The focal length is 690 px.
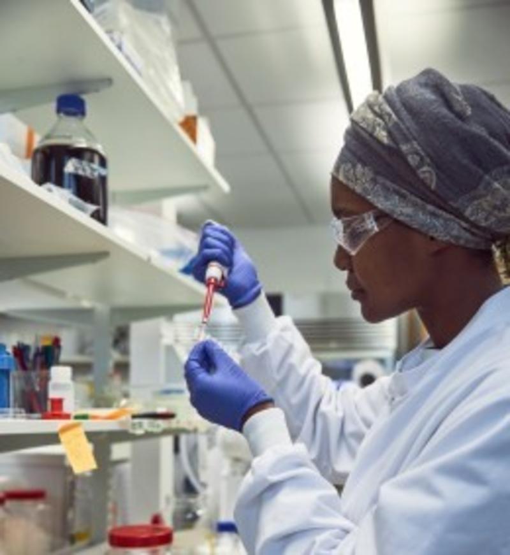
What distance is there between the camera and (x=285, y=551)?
1.00m

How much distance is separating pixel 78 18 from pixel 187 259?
3.45 feet

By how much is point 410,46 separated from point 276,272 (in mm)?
3451

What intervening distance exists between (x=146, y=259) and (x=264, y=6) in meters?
1.71

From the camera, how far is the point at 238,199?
5.58 metres

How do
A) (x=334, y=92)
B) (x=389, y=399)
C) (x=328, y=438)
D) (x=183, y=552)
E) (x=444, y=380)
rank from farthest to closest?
(x=334, y=92) → (x=183, y=552) → (x=328, y=438) → (x=389, y=399) → (x=444, y=380)

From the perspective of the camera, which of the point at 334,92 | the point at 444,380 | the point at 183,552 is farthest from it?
the point at 334,92

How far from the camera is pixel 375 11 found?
2570 millimetres

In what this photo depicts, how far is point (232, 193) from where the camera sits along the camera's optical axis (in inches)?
213

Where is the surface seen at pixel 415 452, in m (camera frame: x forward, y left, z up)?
(1.05, -0.25, -0.27)

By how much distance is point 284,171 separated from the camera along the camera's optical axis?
16.2ft

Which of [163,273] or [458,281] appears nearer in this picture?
[458,281]

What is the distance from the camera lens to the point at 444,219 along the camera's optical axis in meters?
1.10

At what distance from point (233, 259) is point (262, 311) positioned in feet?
0.47

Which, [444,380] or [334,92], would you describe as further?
[334,92]

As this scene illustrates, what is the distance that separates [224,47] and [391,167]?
235 centimetres

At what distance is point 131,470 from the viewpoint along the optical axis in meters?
2.65

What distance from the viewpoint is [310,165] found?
4.81 metres

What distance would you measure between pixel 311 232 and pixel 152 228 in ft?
13.7

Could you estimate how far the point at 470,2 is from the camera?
9.44ft

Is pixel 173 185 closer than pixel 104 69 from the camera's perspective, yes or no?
No

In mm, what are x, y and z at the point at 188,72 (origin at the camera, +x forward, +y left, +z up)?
(3510, 340, 1047)

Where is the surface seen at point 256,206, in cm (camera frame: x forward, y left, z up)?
(577, -1, 60)
